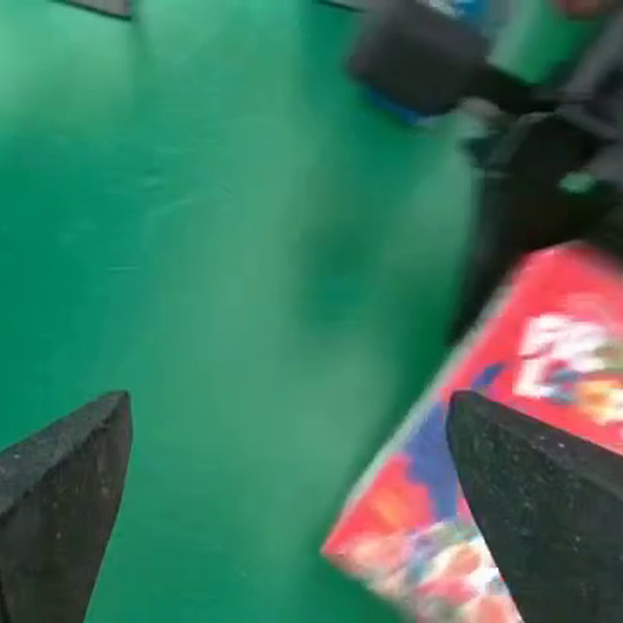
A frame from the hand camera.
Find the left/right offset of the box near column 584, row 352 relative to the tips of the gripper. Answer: Looks like 9.2cm to the right.
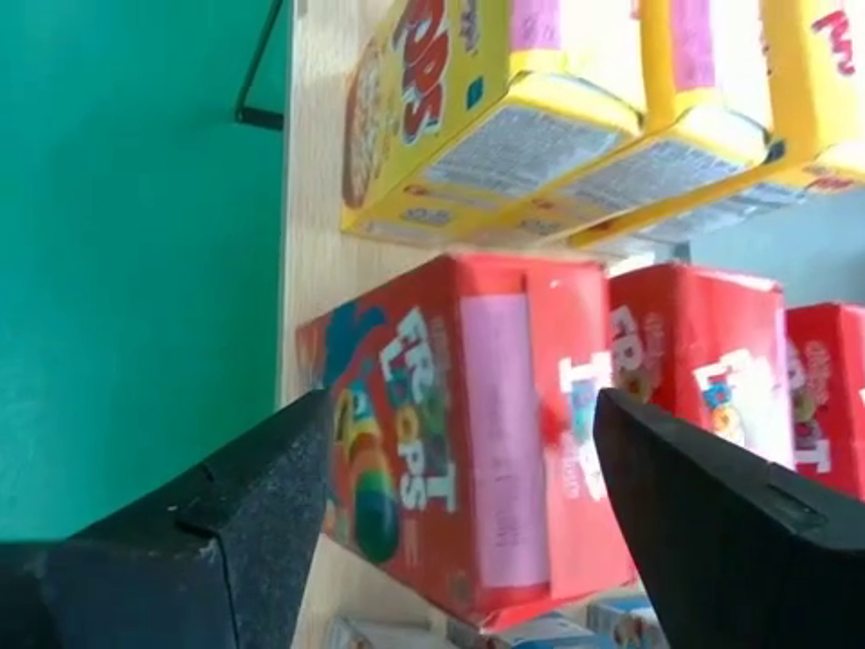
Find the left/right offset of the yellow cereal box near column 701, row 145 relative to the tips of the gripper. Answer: Looks like 6.5cm to the right.
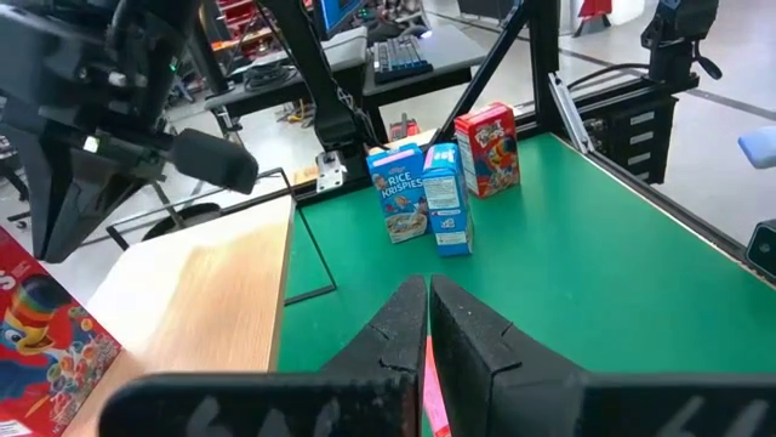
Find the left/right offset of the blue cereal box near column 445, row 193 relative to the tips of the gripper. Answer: Looks like 5.0cm to the right.
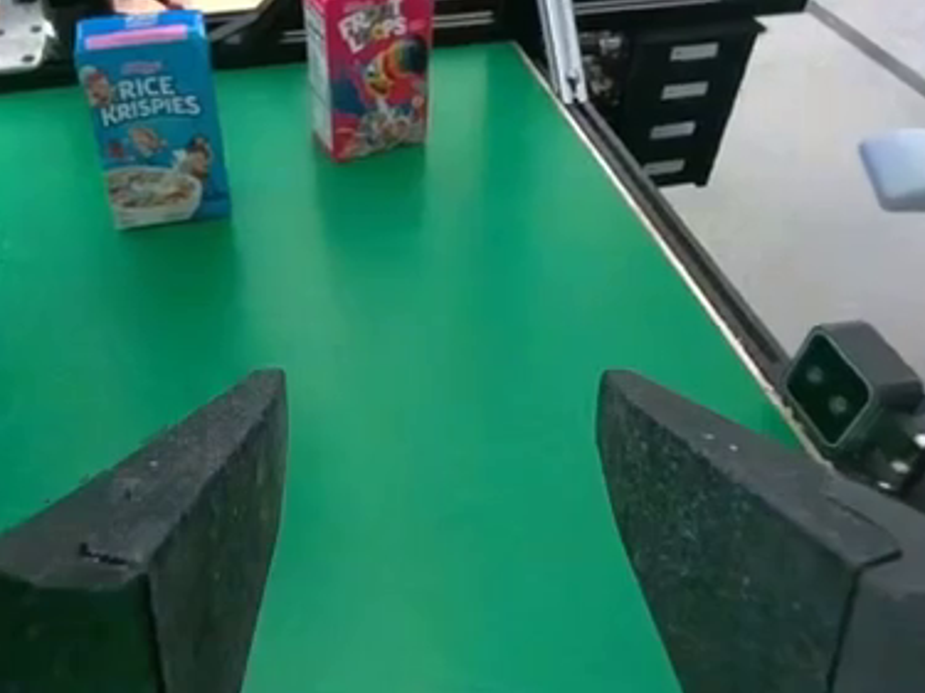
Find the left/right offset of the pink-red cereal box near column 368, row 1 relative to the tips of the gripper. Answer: Looks like 1.4cm to the left.
